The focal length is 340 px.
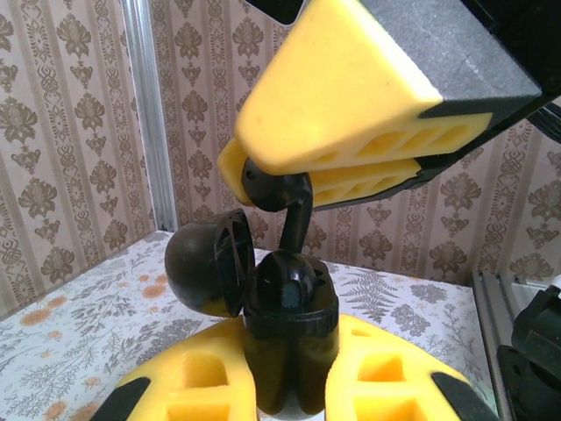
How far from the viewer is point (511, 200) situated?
0.595 m

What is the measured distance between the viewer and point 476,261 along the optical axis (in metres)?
0.653

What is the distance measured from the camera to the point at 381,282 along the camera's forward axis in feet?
2.061

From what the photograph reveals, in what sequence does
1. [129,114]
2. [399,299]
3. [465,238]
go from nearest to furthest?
[399,299] < [465,238] < [129,114]

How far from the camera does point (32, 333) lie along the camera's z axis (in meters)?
0.509

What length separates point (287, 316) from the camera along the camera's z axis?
0.209 feet

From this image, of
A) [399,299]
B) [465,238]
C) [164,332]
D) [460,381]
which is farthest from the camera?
[465,238]

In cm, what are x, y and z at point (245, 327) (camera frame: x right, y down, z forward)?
(-0.8, 2.3, 6.8)

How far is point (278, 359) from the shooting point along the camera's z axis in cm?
6.6

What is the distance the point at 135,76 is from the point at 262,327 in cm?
83.9

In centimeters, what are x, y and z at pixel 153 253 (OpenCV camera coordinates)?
(-28.2, 9.1, 74.1)

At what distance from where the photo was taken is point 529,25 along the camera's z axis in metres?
0.089

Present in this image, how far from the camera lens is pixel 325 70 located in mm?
67

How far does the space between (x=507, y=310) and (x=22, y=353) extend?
73.8cm

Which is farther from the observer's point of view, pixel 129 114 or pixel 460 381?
pixel 129 114

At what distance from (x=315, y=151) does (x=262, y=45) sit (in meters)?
0.675

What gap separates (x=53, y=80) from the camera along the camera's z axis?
1.979 ft

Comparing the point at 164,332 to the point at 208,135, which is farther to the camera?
the point at 208,135

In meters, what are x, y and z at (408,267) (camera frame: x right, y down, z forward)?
(0.259, 0.117, 0.709)

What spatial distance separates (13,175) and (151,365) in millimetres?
661

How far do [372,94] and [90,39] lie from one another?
2.543 feet

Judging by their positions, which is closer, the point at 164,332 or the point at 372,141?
the point at 372,141

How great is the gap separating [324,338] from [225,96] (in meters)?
0.732
